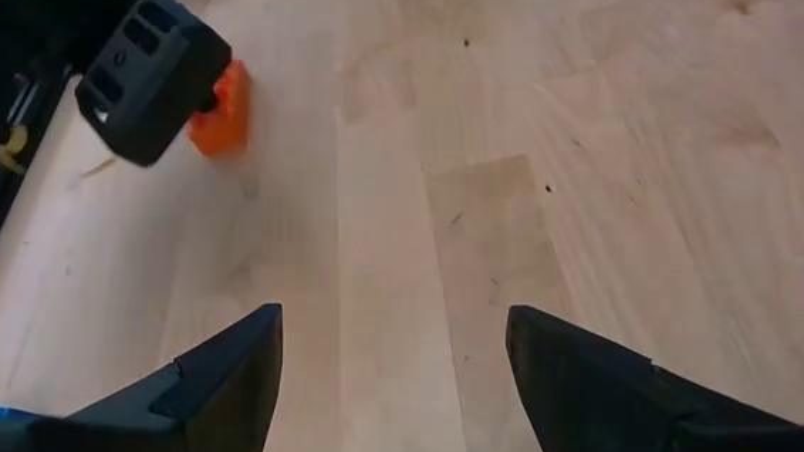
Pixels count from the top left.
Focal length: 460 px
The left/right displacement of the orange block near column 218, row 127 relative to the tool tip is 3.7 in left.
